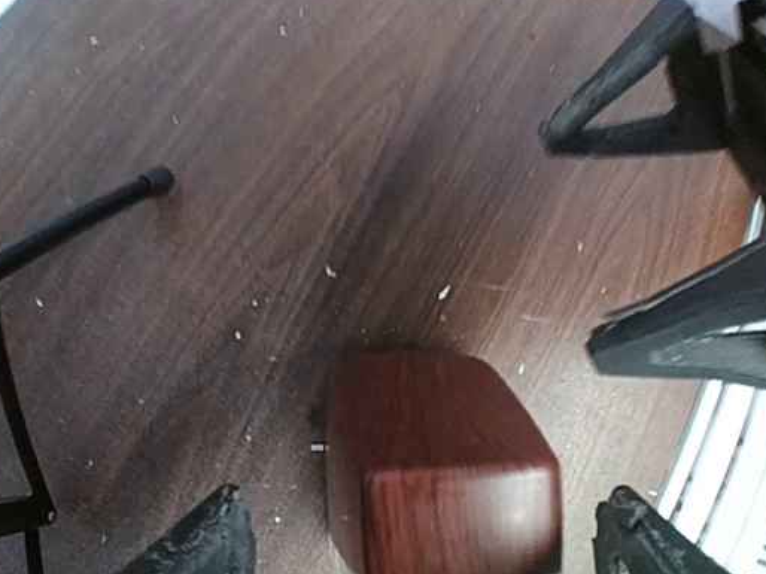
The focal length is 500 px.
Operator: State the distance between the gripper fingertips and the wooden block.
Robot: 1.7cm
